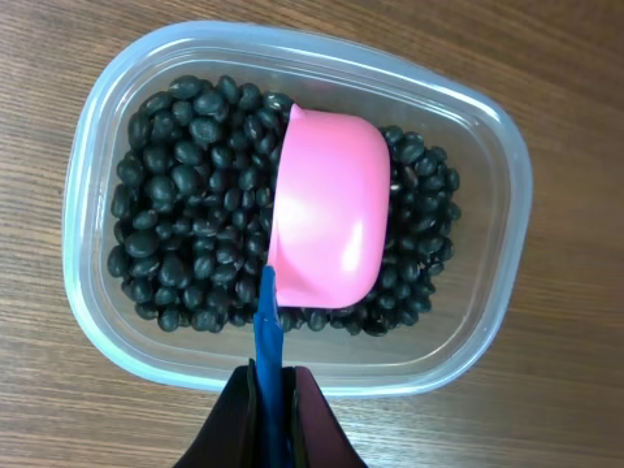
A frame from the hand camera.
Is the pink scoop @ (330, 209) located more distant from the camera compared to point (17, 220)?
No.
